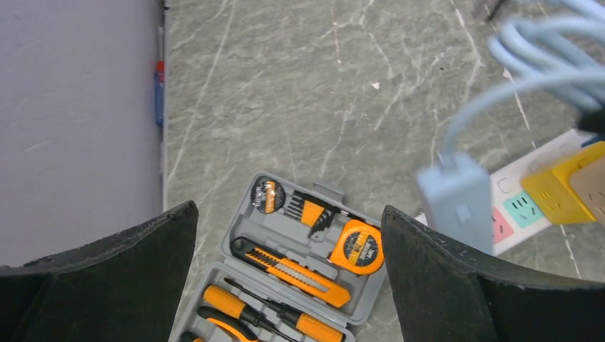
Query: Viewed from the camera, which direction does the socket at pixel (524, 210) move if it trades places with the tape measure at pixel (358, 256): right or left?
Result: left
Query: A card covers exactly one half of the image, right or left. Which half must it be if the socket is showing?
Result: left
